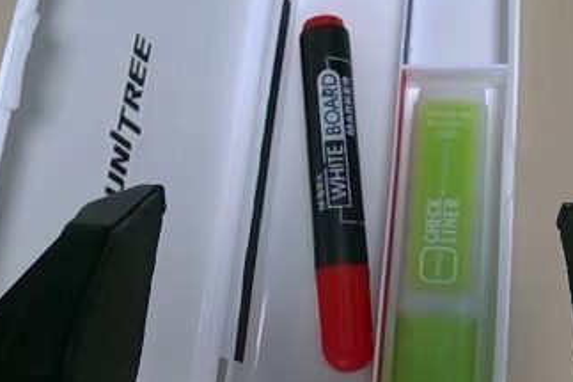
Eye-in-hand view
Trimming one side off the image so that the lid stays in, which side goes, the right or left? right
Should the camera swing right or left to bring the lid toward the centre of the view? left
